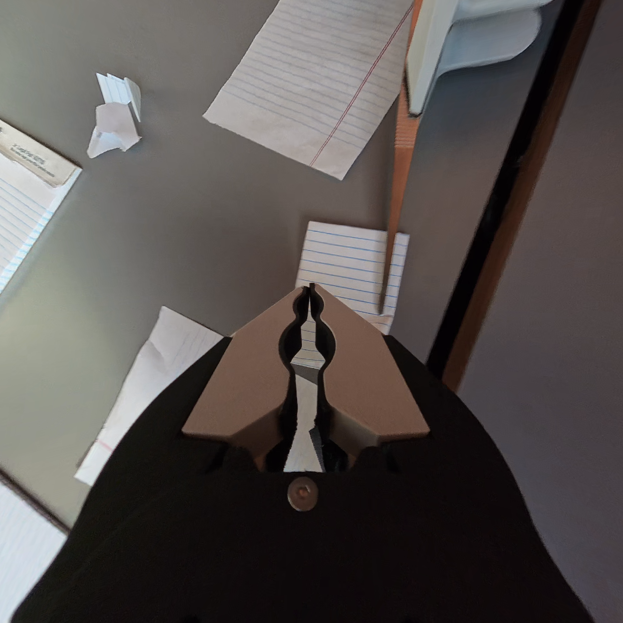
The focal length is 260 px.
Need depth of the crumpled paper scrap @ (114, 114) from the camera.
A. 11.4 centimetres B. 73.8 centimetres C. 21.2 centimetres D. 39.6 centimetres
C.

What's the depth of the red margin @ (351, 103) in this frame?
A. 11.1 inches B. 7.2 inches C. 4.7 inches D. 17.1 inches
B.

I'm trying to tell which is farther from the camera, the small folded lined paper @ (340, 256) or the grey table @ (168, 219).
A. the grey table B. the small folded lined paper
A.

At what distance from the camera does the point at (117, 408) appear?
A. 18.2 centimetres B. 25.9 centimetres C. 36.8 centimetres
A.

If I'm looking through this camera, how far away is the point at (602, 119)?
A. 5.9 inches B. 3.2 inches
A.

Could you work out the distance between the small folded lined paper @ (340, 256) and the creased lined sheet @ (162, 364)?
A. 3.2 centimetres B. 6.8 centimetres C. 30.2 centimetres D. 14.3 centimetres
D.

